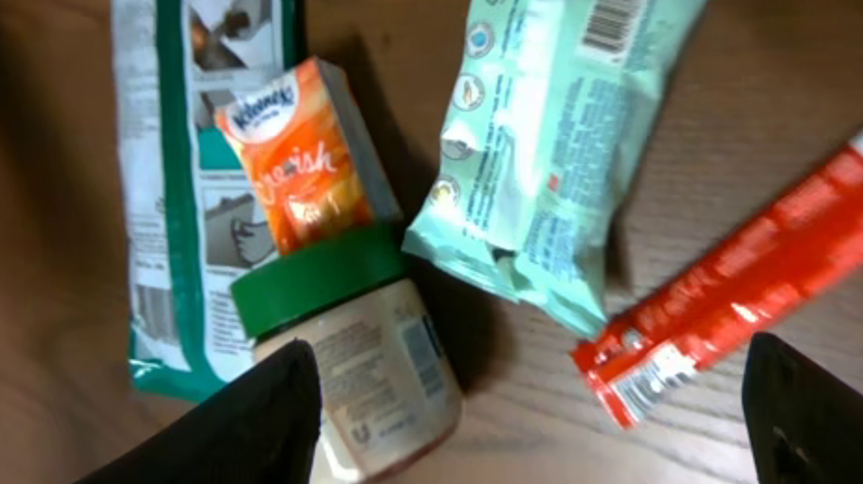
If this photo were printed on thin paper and viewed from the back against a light, which side would the mint-green pouch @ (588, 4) be on, right or left? -> Left
Sweeping your eyes across from the right edge, would the mint-green pouch be seen before or after the midpoint? -> Before
